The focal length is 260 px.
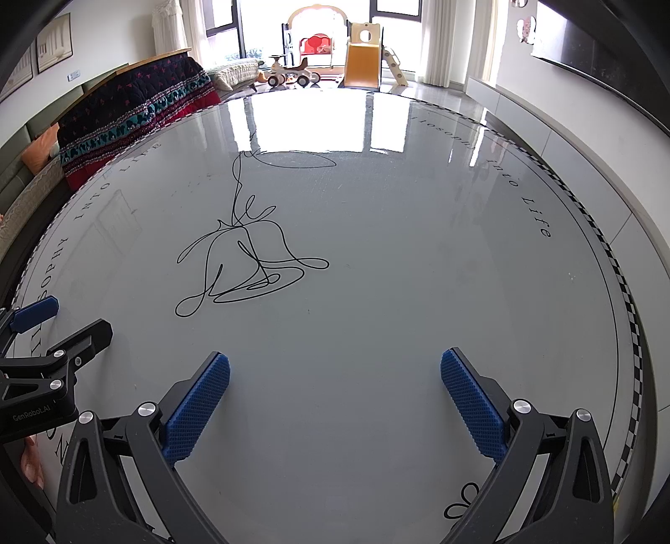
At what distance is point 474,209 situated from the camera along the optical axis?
17.4 centimetres

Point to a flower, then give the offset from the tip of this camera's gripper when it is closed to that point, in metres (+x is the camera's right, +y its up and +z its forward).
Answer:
(247, 268), offset (-0.050, 0.044, 0.010)

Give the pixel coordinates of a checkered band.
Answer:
(620, 272)

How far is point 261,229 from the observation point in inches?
6.21

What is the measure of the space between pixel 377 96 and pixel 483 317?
1.418ft

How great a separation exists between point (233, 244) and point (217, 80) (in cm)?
191.2

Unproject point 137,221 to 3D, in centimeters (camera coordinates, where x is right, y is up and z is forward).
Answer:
(-17.5, 5.4, 17.4)

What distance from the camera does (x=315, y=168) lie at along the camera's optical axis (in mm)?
201

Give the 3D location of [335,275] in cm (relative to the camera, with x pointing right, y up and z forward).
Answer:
(0.0, 0.4, 13.7)

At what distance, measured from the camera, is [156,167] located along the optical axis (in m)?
0.24

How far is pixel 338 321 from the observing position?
12.1cm

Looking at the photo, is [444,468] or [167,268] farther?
[167,268]

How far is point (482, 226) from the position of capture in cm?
16.2

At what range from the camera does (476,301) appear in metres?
0.13

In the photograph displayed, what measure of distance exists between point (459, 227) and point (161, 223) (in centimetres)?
22.6

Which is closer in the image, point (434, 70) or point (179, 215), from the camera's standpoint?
point (179, 215)

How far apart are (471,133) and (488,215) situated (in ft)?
0.68

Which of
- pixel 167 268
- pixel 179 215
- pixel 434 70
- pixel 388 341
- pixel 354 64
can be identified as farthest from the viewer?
pixel 434 70

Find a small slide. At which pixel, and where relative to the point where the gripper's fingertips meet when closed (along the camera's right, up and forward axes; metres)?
[364,63], offset (0.273, 2.055, 1.603)

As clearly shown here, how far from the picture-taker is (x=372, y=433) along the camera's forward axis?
9.1 cm
